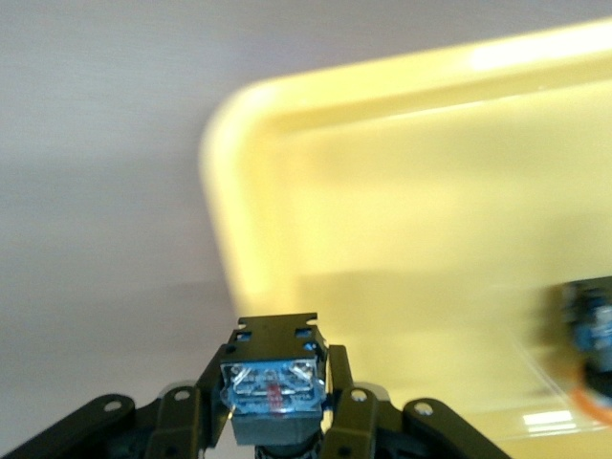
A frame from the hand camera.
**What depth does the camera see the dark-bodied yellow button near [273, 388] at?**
The depth of the dark-bodied yellow button near [273, 388] is 12.2 centimetres.

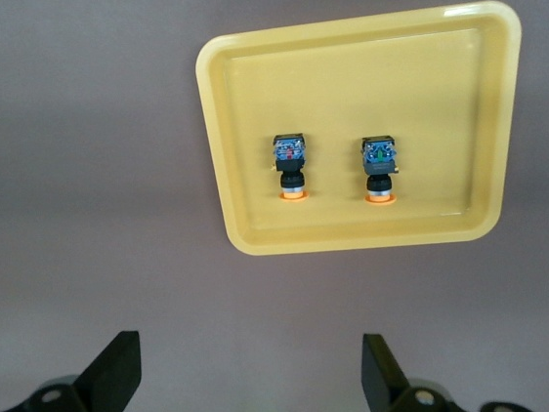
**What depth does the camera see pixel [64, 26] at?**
The depth of pixel [64, 26] is 42.8 centimetres.

